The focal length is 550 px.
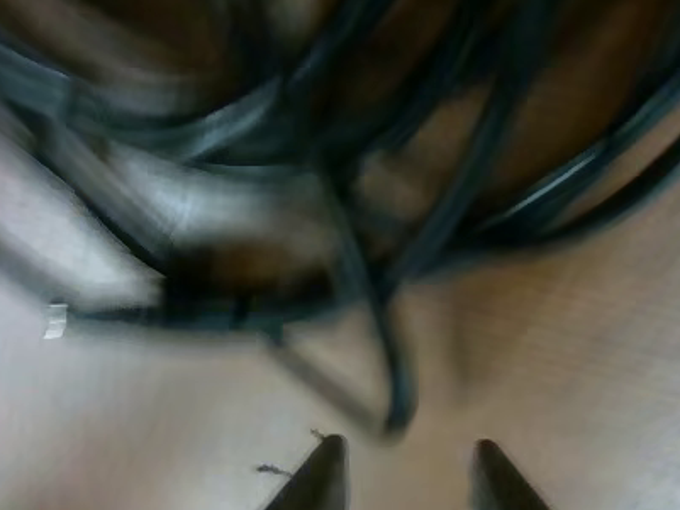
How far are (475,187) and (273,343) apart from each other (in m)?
0.06

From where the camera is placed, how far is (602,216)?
0.07 metres

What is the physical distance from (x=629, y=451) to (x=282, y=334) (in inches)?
2.77

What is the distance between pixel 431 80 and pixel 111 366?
0.12 metres

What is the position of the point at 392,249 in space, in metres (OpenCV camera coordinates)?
(0.009, -0.001, 0.092)

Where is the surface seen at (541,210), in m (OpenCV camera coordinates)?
(0.030, -0.006, 0.078)

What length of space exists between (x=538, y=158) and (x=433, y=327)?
3.7 centimetres

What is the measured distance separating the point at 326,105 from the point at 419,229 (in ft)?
0.08

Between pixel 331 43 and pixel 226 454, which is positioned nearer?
pixel 331 43

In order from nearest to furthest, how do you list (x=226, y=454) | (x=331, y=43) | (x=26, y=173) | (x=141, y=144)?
(x=331, y=43) → (x=141, y=144) → (x=26, y=173) → (x=226, y=454)

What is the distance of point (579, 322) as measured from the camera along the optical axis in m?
0.08

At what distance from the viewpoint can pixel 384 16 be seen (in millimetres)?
76

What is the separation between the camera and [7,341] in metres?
0.17

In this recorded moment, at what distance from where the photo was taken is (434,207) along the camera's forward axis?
85mm

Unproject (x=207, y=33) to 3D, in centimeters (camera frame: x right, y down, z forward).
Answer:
(-2.0, -3.4, 8.9)

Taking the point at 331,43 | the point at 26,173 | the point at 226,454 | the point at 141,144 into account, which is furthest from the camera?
the point at 226,454

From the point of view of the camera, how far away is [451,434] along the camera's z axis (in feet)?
0.36

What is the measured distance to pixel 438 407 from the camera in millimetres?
107

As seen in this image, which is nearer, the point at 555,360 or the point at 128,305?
the point at 555,360

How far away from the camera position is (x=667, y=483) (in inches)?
3.60

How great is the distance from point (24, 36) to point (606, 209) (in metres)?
0.10

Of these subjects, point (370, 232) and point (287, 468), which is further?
point (287, 468)

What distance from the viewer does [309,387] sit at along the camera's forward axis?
0.12 meters
